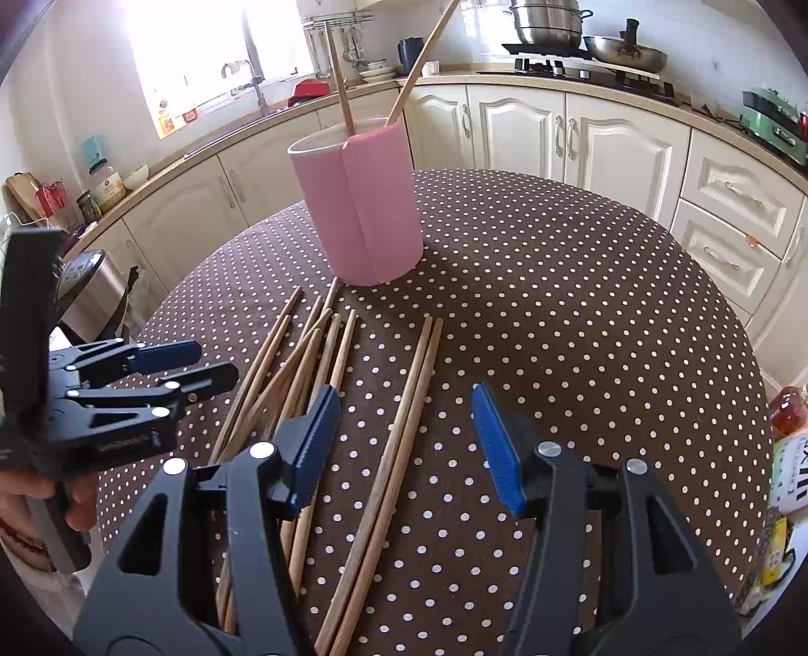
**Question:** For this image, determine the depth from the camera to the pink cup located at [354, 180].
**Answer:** 17.4 centimetres

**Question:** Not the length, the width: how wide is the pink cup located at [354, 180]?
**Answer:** 7.3 centimetres

